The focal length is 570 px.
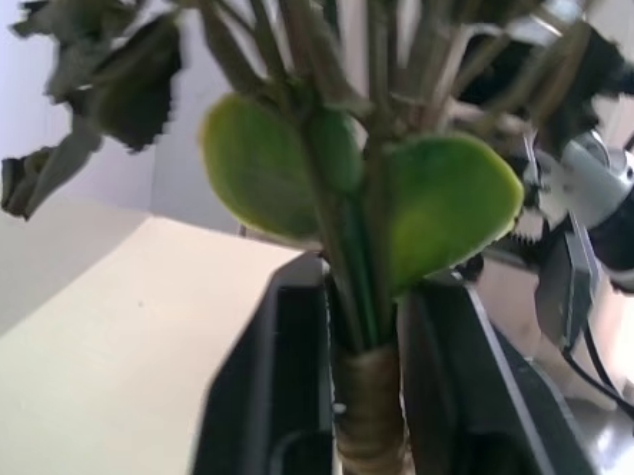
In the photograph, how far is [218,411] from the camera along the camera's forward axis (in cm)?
6.4

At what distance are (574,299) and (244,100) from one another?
0.454ft

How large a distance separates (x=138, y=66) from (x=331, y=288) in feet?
0.235

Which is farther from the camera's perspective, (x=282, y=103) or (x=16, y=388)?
(x=16, y=388)

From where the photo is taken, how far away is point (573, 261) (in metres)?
0.190

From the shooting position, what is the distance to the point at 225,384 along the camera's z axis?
0.217 ft

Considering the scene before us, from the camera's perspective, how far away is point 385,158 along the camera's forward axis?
7.8 cm

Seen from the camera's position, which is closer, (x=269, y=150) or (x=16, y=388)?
(x=269, y=150)

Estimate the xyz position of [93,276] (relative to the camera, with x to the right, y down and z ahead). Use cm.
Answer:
(-21.6, 3.8, 53.9)

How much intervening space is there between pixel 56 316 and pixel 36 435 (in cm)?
14.4

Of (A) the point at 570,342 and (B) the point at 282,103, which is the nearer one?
(B) the point at 282,103

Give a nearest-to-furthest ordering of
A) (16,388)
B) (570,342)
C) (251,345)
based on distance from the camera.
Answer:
(251,345) < (570,342) < (16,388)

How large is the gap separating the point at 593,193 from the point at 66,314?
0.408m

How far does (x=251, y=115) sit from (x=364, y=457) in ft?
0.178

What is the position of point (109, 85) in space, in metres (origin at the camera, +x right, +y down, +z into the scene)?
(-0.045, -0.033, 0.121)

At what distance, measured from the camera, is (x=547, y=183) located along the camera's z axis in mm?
232

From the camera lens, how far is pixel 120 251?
601 millimetres

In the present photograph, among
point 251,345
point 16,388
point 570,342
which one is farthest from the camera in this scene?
point 16,388

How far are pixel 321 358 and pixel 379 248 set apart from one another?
0.061ft

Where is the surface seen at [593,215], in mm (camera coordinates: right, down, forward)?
(151, -12, 312)

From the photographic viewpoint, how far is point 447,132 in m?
0.078

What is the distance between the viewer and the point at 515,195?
77 millimetres

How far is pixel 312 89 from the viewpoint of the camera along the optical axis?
0.077 meters
